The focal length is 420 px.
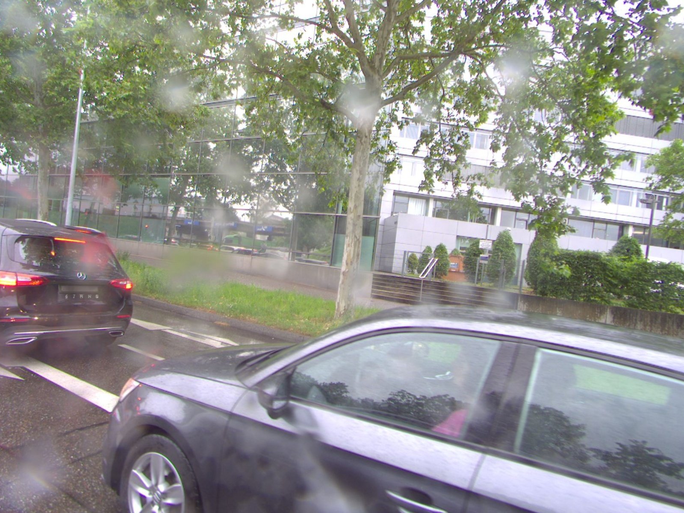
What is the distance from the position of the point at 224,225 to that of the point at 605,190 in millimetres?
19957

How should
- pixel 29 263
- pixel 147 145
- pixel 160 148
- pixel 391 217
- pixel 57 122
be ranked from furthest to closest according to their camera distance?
pixel 391 217 > pixel 160 148 > pixel 147 145 > pixel 57 122 > pixel 29 263

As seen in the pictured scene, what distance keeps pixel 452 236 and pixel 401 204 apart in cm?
865

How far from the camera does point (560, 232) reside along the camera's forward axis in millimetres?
9010

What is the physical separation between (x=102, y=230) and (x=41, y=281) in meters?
46.4

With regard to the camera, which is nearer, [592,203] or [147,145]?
[147,145]

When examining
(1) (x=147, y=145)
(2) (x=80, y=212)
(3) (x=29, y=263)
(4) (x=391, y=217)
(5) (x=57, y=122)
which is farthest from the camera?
(4) (x=391, y=217)

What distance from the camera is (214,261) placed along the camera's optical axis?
2466 centimetres

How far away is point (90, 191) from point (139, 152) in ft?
116

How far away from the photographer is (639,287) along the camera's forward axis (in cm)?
1480

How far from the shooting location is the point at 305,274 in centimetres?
2142

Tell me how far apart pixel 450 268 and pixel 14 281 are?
31.2 m

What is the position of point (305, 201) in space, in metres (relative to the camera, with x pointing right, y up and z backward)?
(-2.53, 3.67, -29.33)

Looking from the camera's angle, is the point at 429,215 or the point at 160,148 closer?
the point at 160,148

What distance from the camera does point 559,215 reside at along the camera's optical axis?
9.03m

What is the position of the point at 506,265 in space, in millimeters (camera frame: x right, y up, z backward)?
(7768, -431, -20208)

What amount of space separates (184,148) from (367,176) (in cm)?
493

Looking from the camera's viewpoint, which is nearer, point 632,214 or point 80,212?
point 80,212

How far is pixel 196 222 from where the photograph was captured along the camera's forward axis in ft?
84.5

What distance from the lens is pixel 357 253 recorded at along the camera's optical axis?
10.0 metres

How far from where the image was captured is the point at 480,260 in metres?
21.4

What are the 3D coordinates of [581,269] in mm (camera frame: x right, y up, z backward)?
(8652, -463, -15589)

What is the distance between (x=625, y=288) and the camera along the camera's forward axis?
59.3 feet
